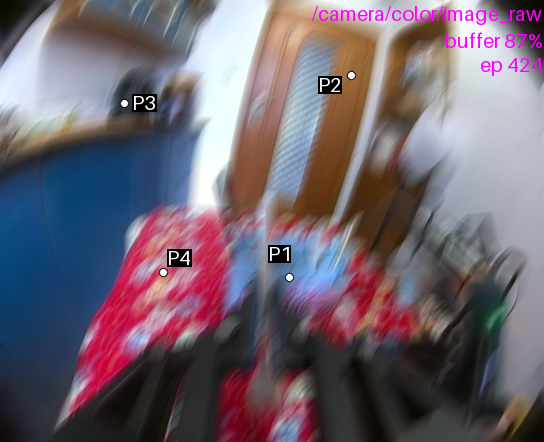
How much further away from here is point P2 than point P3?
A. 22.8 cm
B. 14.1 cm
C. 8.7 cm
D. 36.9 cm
D

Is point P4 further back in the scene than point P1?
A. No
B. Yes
B

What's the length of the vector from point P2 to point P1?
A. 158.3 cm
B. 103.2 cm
A

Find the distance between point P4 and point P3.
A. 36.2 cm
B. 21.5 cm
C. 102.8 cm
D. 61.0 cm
C

